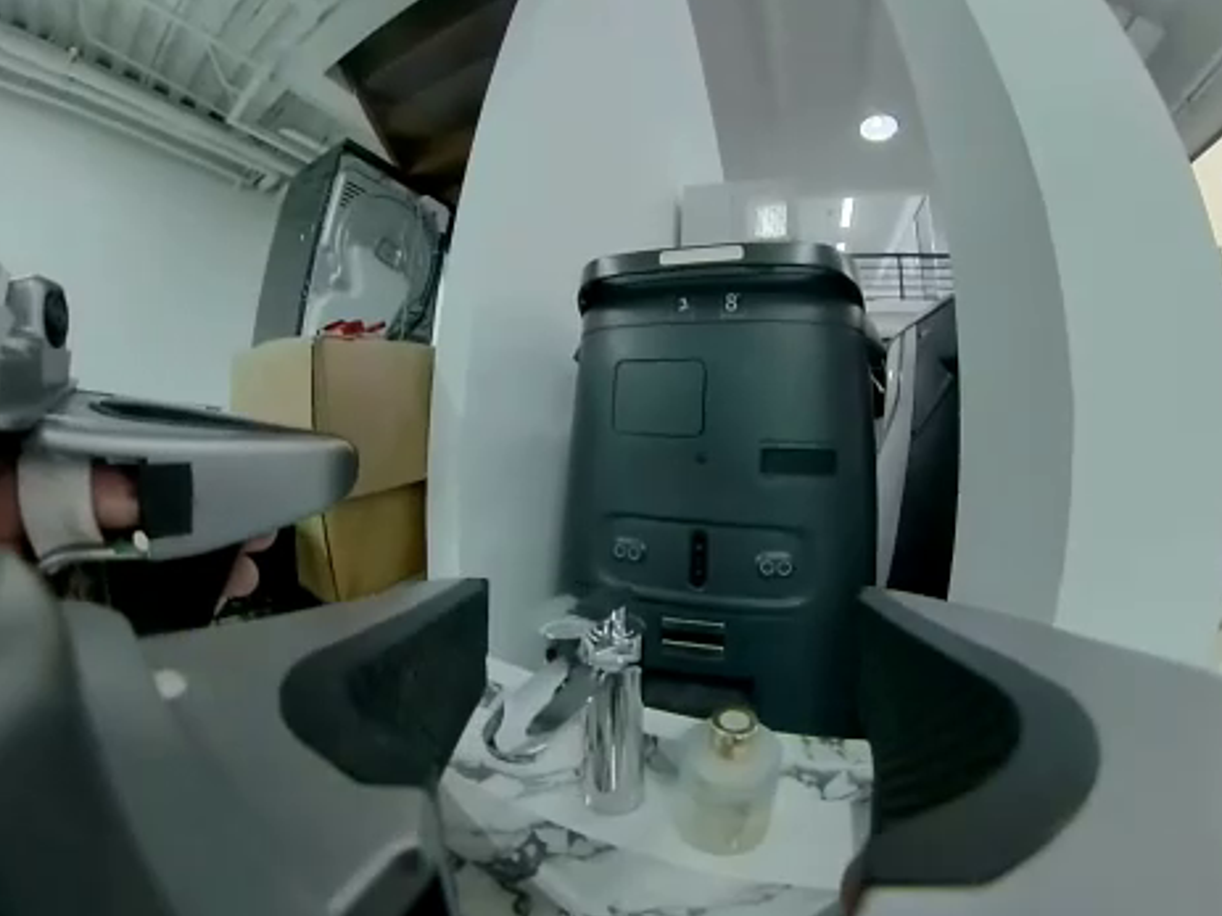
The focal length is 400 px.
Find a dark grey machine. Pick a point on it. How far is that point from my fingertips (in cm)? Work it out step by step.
Where the fingertips would meet: at (646, 592), depth ~ 10.7 cm
Dark grey machine: at (719, 497), depth ~ 59.5 cm
Ahead = object depth - fingertip depth = 59.5 - 10.7 = 48.8 cm
Right of the fingertips ~ 8.0 cm
Down from the fingertips ~ 9.0 cm
Distance = sqrt(ahead**2 + right**2 + down**2) = sqrt(48.8**2 + 8.0**2 + 9.0**2) = 50.3 cm
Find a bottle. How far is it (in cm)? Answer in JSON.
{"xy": [732, 761], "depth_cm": 19.8}
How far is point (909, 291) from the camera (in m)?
4.444
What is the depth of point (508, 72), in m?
0.726
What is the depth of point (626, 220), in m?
1.265
